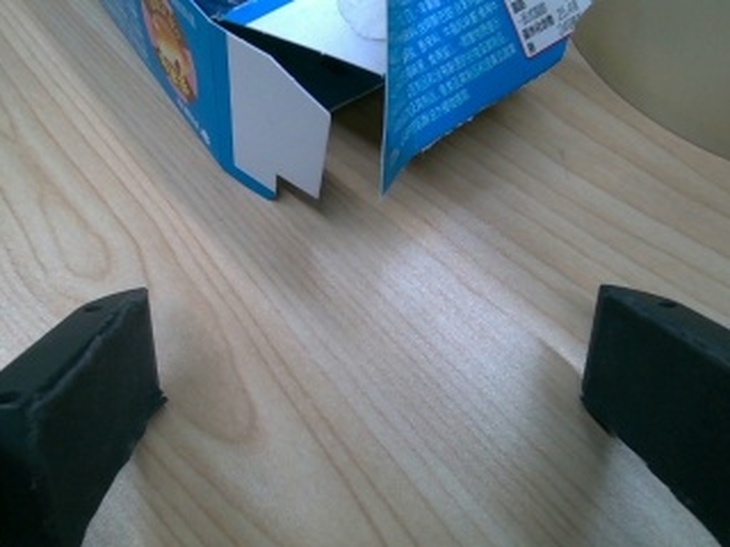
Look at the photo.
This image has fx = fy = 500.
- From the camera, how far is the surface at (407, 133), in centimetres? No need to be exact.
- ~10cm.
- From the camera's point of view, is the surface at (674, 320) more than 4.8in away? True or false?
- False.
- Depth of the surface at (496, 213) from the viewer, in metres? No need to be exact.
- ~0.12m.
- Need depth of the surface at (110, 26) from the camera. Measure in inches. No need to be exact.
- ~6in.
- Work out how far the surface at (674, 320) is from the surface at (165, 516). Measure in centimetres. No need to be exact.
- ~9cm.
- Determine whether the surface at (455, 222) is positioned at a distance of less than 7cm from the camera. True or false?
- False.
